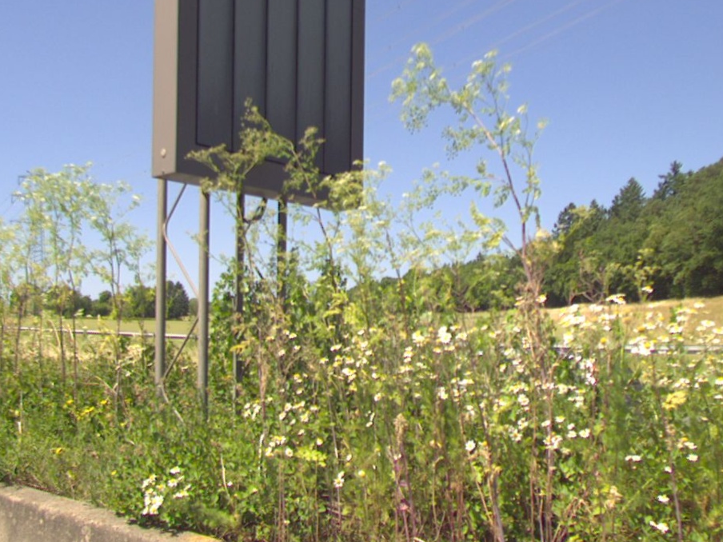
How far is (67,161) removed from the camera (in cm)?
476

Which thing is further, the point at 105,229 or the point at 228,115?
the point at 105,229

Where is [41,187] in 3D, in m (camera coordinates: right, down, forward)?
(-2.11, -0.54, 5.26)

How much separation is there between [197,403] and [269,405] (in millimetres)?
534

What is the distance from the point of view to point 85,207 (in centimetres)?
494

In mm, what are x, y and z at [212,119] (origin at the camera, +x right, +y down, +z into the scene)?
(-652, -641, 3506)

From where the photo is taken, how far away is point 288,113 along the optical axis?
3.73 m

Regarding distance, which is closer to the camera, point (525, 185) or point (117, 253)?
point (525, 185)

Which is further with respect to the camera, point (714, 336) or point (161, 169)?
point (161, 169)

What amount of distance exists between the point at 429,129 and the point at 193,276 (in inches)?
50.1

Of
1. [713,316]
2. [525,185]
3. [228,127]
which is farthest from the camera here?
[228,127]

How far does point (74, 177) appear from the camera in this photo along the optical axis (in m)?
4.50

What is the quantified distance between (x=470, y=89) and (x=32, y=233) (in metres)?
2.74

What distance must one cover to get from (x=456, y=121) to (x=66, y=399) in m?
2.75

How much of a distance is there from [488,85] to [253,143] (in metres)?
0.94

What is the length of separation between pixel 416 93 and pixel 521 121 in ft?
1.32

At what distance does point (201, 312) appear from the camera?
3763 mm

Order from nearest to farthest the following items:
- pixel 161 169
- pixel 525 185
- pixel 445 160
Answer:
pixel 525 185
pixel 445 160
pixel 161 169

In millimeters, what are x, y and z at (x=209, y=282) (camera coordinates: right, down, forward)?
(-851, 65, 4445)

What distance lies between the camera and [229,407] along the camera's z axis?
448cm

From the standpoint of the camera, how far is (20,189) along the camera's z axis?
520cm

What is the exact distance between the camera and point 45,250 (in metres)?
5.18

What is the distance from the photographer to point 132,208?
476 centimetres
